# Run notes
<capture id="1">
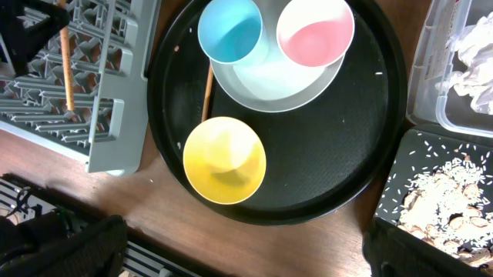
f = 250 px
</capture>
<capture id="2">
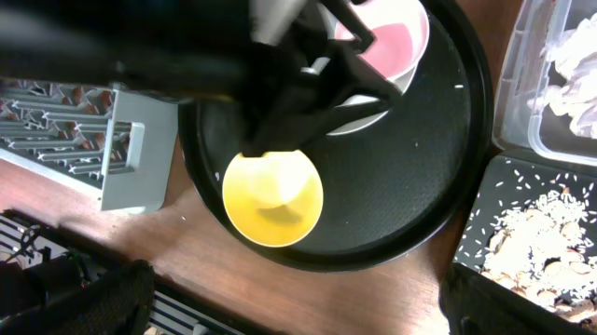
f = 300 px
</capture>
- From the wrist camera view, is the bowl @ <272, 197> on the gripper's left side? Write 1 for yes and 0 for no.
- 1
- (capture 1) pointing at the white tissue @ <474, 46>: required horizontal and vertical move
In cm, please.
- I'd say 24.7 centimetres to the right and 5.0 centimetres up.
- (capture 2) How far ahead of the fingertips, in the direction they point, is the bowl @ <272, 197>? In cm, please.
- I'd say 26.5 centimetres.
